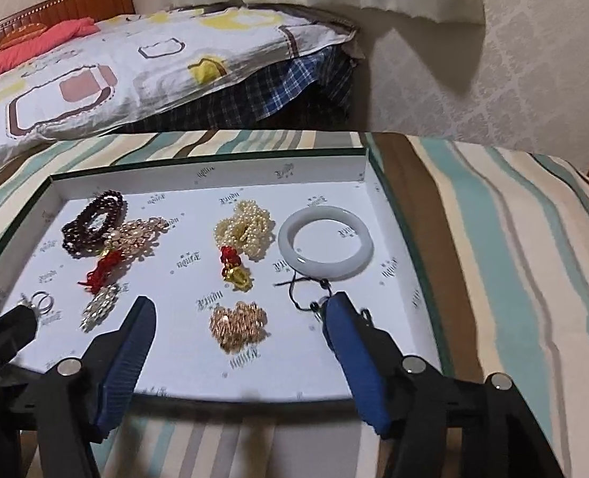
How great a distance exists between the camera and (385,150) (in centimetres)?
35.5

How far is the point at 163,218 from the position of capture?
26.0 cm

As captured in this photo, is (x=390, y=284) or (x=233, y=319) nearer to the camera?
(x=233, y=319)

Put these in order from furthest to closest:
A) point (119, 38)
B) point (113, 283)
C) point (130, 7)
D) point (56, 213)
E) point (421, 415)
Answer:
point (130, 7), point (119, 38), point (56, 213), point (113, 283), point (421, 415)

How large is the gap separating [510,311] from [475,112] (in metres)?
0.66

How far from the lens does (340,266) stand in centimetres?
21.9

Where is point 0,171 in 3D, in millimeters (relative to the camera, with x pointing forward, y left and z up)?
(368, 483, 109)

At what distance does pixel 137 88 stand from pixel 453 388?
0.70m

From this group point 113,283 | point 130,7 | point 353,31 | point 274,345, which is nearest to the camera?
point 274,345

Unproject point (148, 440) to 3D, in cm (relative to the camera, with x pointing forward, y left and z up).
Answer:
(14.1, 7.4, -11.3)

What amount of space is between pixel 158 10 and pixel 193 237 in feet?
7.38

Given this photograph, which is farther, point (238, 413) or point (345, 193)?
point (345, 193)

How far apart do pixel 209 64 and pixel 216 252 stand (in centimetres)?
55.9

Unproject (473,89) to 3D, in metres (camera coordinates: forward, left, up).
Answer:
(0.640, -0.449, 0.343)

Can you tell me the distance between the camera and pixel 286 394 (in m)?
0.17

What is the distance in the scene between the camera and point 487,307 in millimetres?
200

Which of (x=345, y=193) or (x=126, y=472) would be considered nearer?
(x=126, y=472)

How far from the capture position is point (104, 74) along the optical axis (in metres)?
0.57

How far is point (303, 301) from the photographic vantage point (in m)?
0.21

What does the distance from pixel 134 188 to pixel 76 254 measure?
90 millimetres

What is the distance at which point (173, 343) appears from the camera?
0.18m

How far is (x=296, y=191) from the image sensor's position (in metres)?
0.29

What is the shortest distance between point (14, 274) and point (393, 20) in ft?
3.03
